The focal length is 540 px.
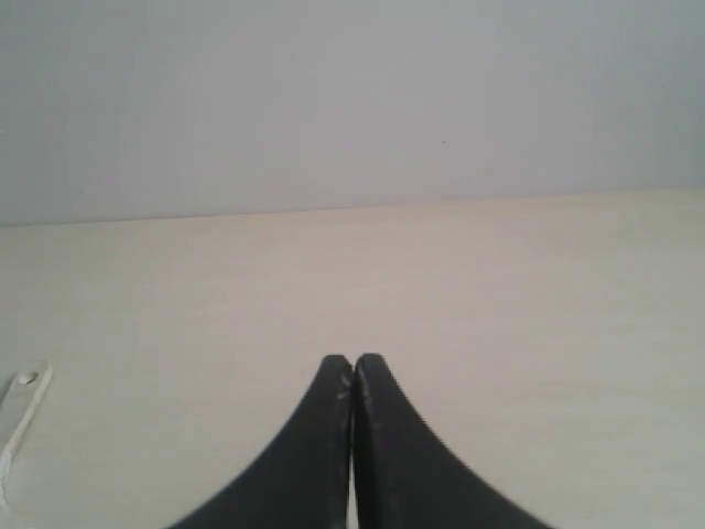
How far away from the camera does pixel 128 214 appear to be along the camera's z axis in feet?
2.320

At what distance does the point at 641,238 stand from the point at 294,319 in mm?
378

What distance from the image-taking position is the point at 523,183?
68.0 cm

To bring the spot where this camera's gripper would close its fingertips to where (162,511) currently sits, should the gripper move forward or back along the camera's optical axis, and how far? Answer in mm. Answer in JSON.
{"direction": "forward", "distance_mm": 206}

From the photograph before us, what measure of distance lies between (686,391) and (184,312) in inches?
16.28

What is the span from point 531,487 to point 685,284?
0.939ft

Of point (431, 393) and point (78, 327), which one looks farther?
point (78, 327)

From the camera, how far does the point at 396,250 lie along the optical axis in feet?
1.936

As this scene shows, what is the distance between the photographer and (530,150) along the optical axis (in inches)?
25.83

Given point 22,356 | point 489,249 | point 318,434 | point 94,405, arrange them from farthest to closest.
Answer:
point 489,249 → point 22,356 → point 94,405 → point 318,434

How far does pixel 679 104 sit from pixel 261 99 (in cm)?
47.7

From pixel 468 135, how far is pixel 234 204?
305 millimetres

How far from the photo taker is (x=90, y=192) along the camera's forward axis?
691mm

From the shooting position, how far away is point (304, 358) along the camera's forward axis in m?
0.440

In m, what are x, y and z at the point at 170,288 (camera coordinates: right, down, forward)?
(-0.182, 0.045, 0.548)

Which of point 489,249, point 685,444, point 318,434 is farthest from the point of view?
point 489,249

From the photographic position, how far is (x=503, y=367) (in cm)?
42.0

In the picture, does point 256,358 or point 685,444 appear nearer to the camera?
point 685,444

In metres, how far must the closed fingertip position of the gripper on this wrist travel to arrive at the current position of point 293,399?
0.296

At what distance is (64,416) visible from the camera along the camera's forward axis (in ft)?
1.310

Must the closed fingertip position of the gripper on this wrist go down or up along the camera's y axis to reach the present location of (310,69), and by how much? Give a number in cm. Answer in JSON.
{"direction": "up", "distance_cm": 22.5}

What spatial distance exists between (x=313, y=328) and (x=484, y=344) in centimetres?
14.5

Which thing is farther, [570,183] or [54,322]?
[570,183]

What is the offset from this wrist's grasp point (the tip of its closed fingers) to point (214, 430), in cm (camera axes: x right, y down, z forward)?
(-9.4, 9.8, 25.9)

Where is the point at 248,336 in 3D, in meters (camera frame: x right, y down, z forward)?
(-0.089, 0.080, 0.470)

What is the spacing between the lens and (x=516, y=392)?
1.299 feet

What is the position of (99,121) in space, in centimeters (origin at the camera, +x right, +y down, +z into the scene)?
(-29.4, -14.3, 64.1)
